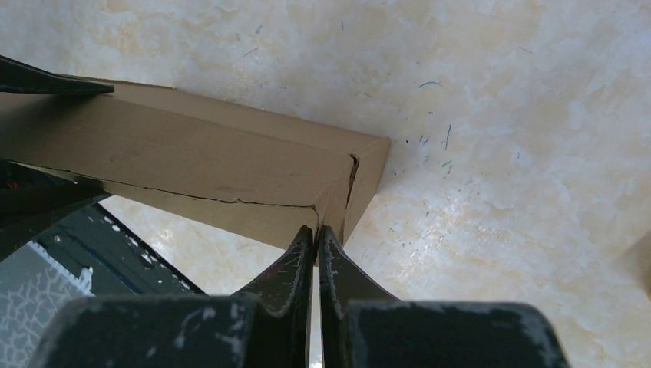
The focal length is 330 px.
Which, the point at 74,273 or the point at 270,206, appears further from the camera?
the point at 74,273

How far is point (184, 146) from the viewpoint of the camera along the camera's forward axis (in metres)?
0.171

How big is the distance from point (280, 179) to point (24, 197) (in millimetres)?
160

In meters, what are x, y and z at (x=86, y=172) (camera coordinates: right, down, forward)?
(-0.116, -0.007, 0.159)

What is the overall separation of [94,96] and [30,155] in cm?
5.2

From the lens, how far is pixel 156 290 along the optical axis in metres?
0.447

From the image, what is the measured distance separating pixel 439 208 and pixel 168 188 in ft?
0.870

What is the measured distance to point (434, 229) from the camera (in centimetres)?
34.3

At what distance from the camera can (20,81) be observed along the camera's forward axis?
0.158 meters

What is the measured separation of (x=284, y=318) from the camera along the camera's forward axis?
0.133 ft

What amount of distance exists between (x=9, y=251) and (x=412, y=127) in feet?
1.016

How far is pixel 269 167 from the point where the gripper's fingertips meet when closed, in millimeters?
38

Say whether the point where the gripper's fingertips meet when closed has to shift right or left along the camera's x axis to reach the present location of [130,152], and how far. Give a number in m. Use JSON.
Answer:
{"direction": "left", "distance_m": 0.096}

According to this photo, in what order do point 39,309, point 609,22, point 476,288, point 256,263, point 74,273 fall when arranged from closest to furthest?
point 609,22
point 476,288
point 256,263
point 74,273
point 39,309

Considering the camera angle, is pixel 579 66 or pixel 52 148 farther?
pixel 579 66

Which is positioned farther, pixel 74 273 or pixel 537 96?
pixel 74 273

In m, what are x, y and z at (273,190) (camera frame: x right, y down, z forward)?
(-0.024, 0.002, 0.150)

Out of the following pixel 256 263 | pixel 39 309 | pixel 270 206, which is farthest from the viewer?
pixel 39 309

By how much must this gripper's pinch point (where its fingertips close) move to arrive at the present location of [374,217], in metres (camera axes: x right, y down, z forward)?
(0.056, 0.013, 0.207)

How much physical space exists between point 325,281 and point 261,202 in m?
0.068

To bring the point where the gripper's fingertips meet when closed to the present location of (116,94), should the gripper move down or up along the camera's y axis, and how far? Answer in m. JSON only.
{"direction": "up", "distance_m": 0.080}

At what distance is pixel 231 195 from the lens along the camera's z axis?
0.486ft

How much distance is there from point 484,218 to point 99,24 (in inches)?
19.57

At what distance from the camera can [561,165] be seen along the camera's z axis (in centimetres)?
30.4

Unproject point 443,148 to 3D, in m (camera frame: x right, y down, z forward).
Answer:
(0.116, -0.037, 0.327)

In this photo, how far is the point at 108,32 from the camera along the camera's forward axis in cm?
39.9

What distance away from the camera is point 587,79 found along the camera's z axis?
287 millimetres
